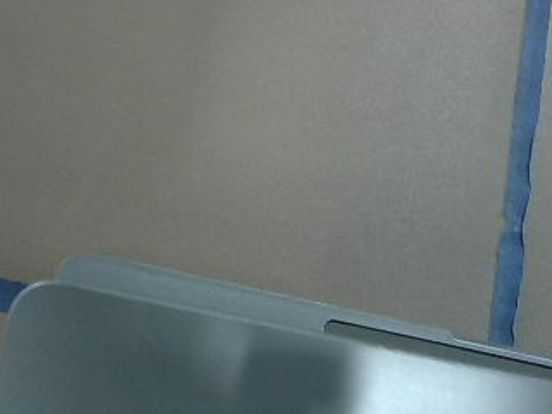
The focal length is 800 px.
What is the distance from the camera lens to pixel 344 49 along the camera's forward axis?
284 mm

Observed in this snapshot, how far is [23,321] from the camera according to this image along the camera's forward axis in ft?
0.776

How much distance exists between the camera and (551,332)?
10.97 inches

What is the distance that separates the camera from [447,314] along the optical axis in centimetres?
27.2

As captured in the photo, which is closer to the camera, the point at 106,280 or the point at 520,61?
the point at 106,280

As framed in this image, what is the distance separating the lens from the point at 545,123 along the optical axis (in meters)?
0.294

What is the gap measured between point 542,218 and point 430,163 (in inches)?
1.78

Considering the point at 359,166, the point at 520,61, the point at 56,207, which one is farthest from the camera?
the point at 520,61

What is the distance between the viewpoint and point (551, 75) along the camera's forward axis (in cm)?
29.9

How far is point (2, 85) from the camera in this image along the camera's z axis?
0.841 ft

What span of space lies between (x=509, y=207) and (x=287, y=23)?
0.102 metres

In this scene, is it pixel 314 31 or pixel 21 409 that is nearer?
pixel 21 409

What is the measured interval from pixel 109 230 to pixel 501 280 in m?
0.134

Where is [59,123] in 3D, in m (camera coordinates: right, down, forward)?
(-0.070, -0.027, 0.258)

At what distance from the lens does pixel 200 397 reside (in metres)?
0.241

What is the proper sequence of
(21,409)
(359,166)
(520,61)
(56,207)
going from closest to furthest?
1. (21,409)
2. (56,207)
3. (359,166)
4. (520,61)

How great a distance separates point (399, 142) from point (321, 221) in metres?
0.041

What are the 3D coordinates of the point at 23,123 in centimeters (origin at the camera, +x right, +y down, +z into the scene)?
(-8.1, -2.7, 25.6)

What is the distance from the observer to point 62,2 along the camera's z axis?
26.6 cm

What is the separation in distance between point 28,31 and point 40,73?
15 millimetres

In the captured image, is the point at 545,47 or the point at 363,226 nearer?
the point at 363,226

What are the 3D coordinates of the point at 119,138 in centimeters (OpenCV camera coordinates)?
(-5.1, -2.2, 26.1)

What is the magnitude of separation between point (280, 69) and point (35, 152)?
0.087 metres
